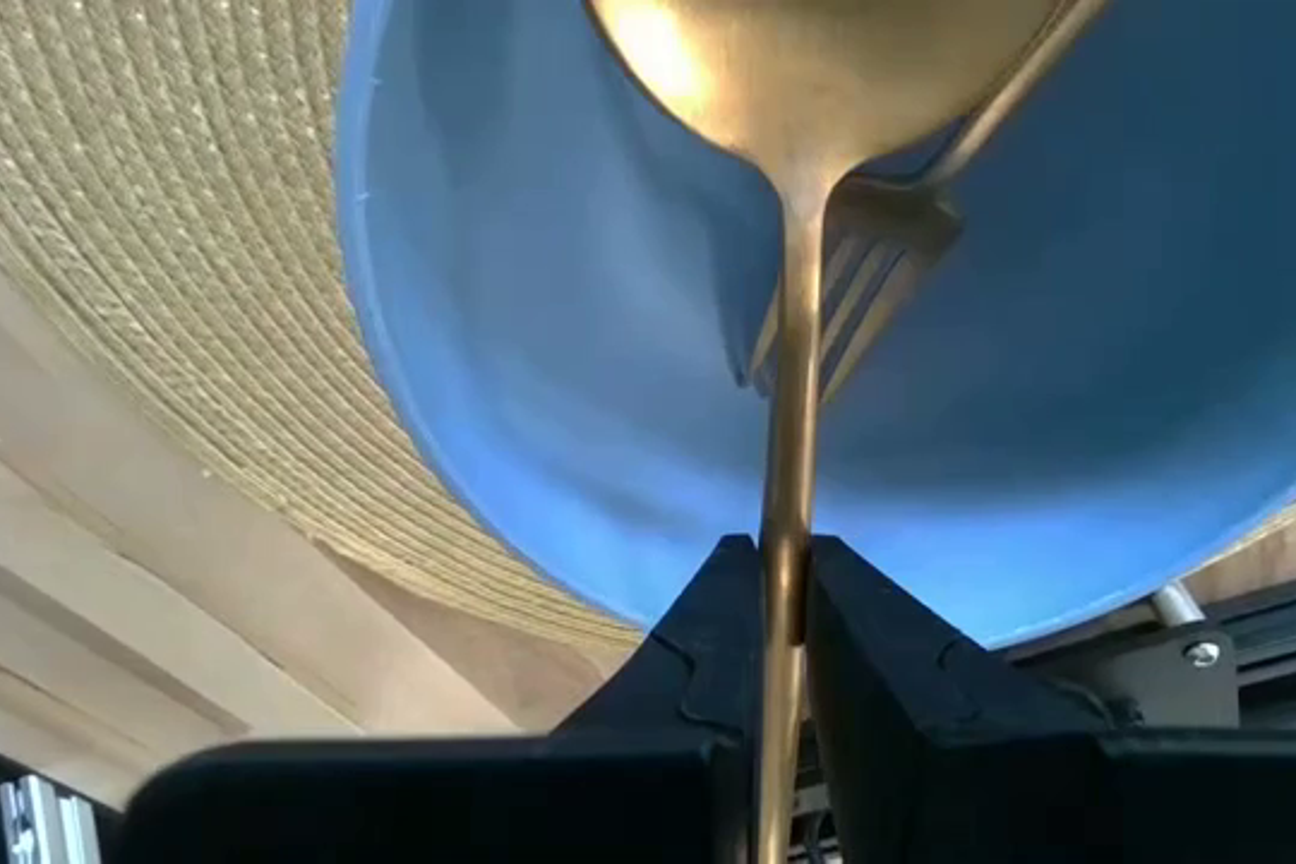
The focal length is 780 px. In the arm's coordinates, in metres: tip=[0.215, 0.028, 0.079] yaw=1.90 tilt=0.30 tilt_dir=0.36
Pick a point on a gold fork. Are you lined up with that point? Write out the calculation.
Gold fork: at (896, 224)
Going straight down, the gripper lands at: (762, 297)
Error right in the image: about 0.025 m
Error up in the image: about 0.019 m
Image right, in the arm's axes = (cos(yaw), sin(yaw)) = (cos(1.90), sin(1.90)) = (-0.323, 0.946)
Image up, in the arm's axes = (-sin(yaw), cos(yaw)) = (-0.946, -0.323)
Move = error right * image right + error up * image up = 0.025 * (-0.323, 0.946) + 0.019 * (-0.946, -0.323) = (-0.026, 0.018) m
Target = tip + move = (0.215, 0.028) + (-0.026, 0.018) = (0.189, 0.046) m
Length of the move = sqrt((-0.026)^2 + 0.018^2) = 0.032 m
Lined up (within 0.02 m)? 0.032 >= 0.02, so no
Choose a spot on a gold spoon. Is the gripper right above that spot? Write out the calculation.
Gold spoon: at (810, 82)
Going straight down, the gripper lands at: (762, 297)
Error right in the image: about 0.002 m
Error up in the image: about 0.054 m
Image right, in the arm's axes = (cos(yaw), sin(yaw)) = (cos(1.90), sin(1.90)) = (-0.323, 0.946)
Image up, in the arm's axes = (-sin(yaw), cos(yaw)) = (-0.946, -0.323)
Move = error right * image right + error up * image up = 0.002 * (-0.323, 0.946) + 0.054 * (-0.946, -0.323) = (-0.052, -0.016) m
Target = tip + move = (0.215, 0.028) + (-0.052, -0.016) = (0.163, 0.012) m
Length of the move = sqrt((-0.052)^2 + (-0.016)^2) = 0.054 m
Lined up (within 0.02 m)? 0.054 >= 0.02, so no
